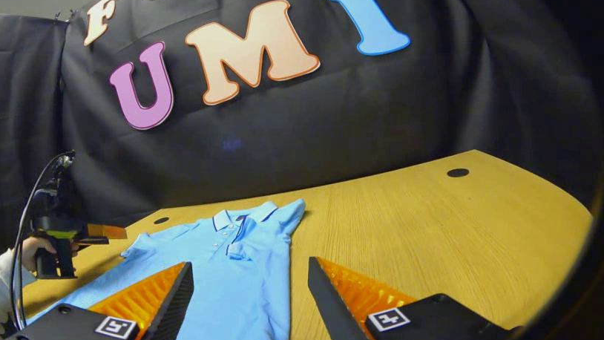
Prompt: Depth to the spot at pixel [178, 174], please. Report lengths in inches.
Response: The spot at pixel [178, 174] has a depth from the camera of 29.2 inches.

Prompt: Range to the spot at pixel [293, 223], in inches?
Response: From the lens, the spot at pixel [293, 223] is about 17.8 inches away.

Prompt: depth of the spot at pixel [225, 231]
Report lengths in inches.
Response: In this image, the depth of the spot at pixel [225, 231] is roughly 19.4 inches.

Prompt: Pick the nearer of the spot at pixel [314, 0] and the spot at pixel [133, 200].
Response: The spot at pixel [314, 0] and the spot at pixel [133, 200] differ in depth, and the closer of them is the spot at pixel [314, 0].

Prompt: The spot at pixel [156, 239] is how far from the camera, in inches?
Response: Relative to the camera, the spot at pixel [156, 239] sits at a depth of 19.6 inches.

